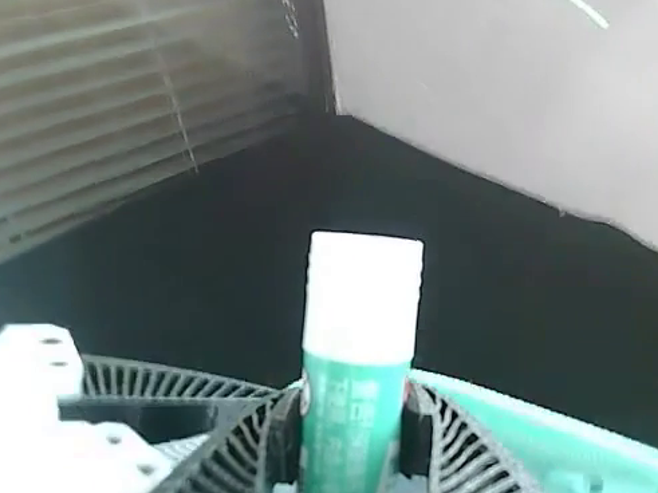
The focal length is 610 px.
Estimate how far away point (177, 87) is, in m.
0.681
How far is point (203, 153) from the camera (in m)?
0.751
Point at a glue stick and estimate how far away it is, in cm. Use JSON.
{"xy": [354, 387], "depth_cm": 11.7}
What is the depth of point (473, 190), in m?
0.633
